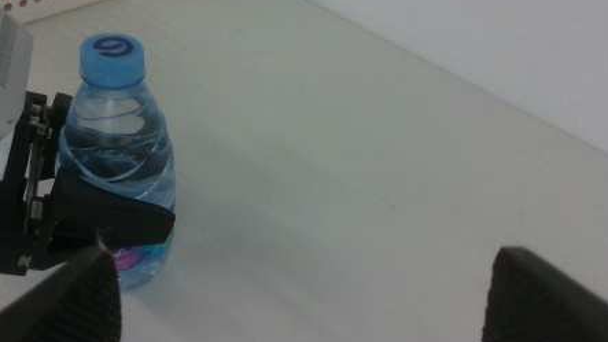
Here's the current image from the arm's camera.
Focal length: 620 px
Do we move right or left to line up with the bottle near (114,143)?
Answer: left
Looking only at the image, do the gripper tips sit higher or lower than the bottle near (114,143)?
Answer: lower
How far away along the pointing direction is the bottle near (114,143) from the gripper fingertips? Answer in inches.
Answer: 7.5 in
